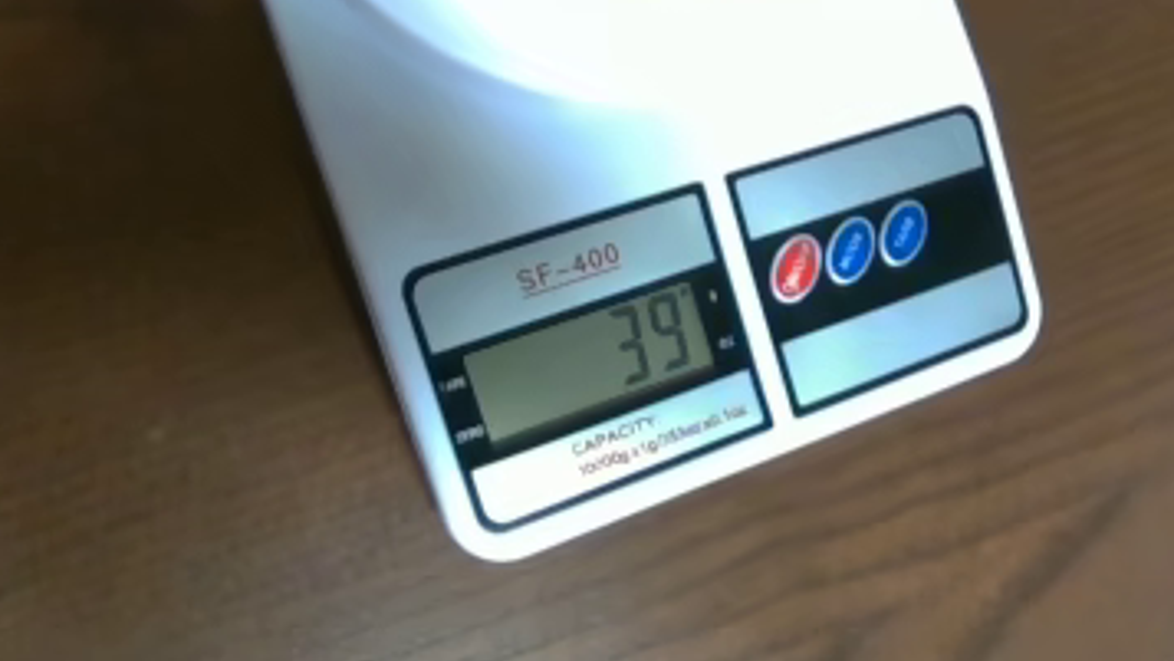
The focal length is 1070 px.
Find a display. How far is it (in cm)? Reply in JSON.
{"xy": [619, 350], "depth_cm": 22.3}
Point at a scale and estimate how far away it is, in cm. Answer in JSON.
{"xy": [669, 179], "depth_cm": 22.6}
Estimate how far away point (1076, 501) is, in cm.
27.4
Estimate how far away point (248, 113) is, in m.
0.224
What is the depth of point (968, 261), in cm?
25.0
